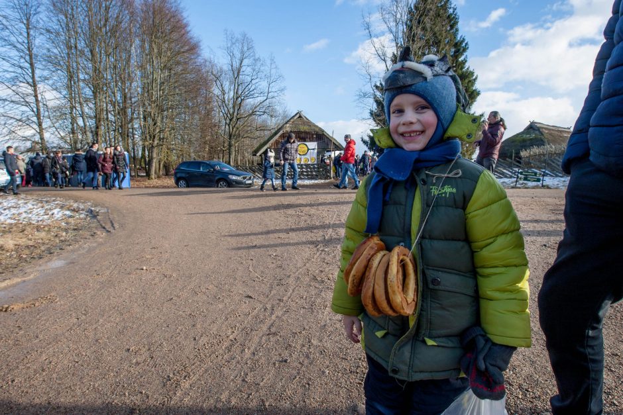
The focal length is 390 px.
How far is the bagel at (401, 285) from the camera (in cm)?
155.1
